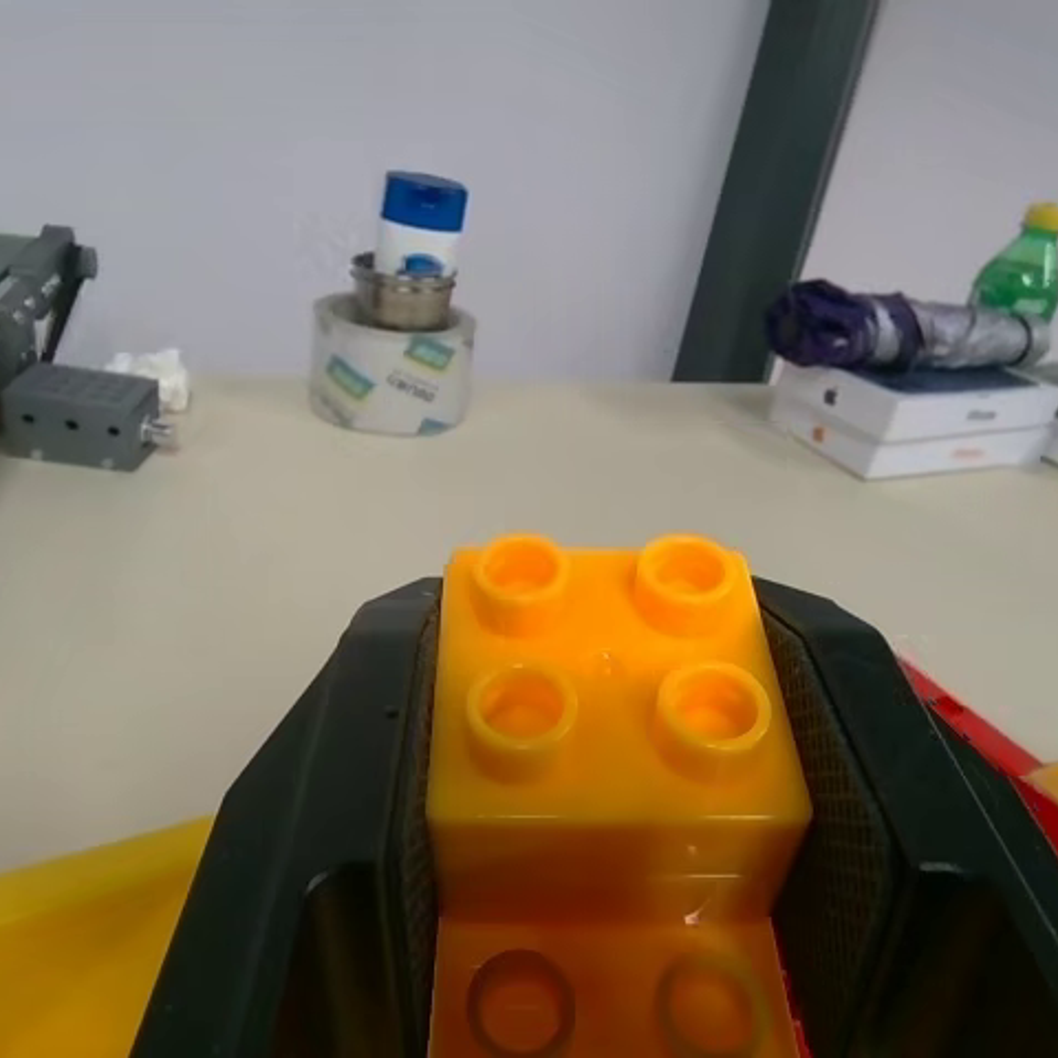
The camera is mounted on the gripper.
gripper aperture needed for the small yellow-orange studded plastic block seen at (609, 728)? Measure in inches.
1.2
